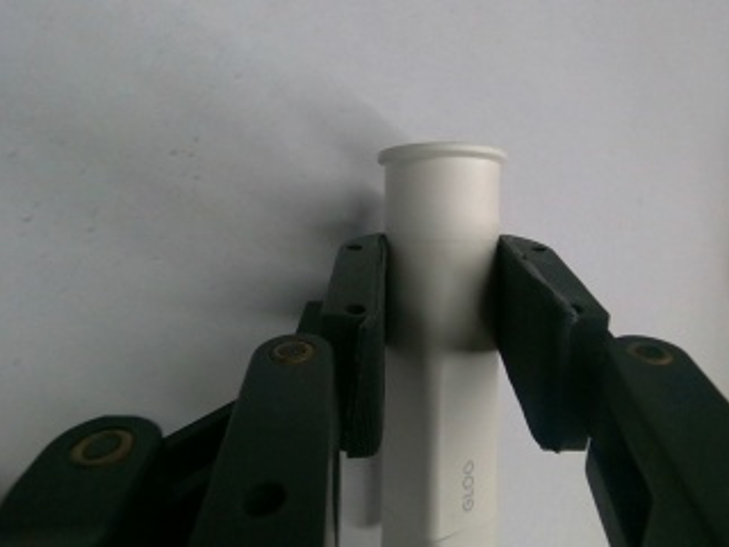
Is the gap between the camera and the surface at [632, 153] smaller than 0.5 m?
yes
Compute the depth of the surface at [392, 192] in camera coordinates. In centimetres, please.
9.5 cm
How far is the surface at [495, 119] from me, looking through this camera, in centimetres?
14.4 cm
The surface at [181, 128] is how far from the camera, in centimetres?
9.5 cm
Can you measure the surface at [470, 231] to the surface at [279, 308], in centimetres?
4.2 cm
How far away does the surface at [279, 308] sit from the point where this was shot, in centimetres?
10.4 cm
